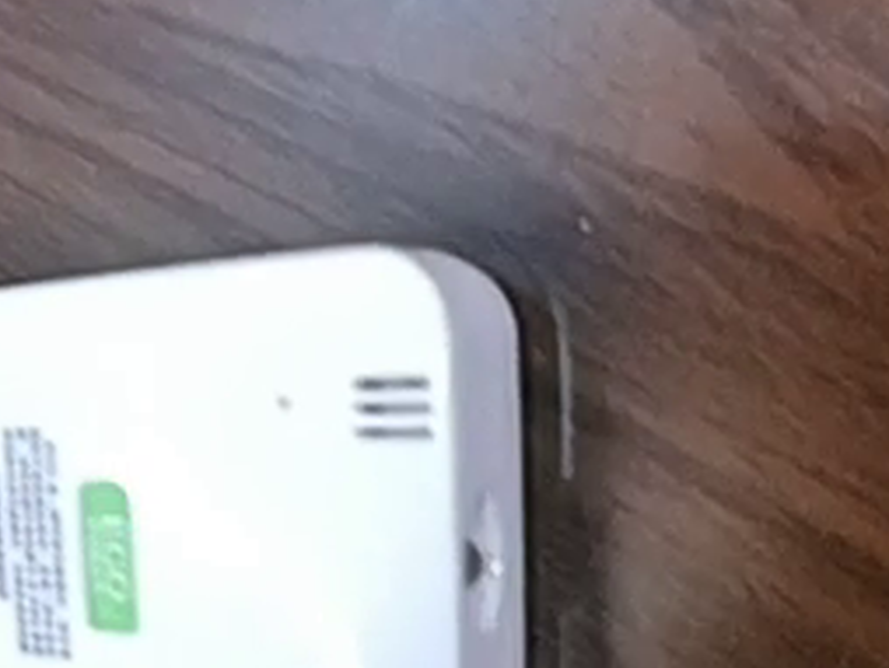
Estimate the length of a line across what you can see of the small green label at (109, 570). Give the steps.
Real size ≈ 1.5 cm
Opposite edges: (105, 483), (113, 629)
Apparent size = √((113 - 105)² + (629 - 483)²) = 146 px
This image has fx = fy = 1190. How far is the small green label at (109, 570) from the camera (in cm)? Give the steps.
Distance from the camera = focal length · real size / apparent size = 1190 · 1.5 / 146 = 12.2 cm
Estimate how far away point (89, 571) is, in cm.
11.7
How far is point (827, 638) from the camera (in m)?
0.10
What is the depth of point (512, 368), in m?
0.10
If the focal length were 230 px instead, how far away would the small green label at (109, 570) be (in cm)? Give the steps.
Distance from the camera = focal length · real size / apparent size = 230 · 1.5 / 146 = 2.4 cm
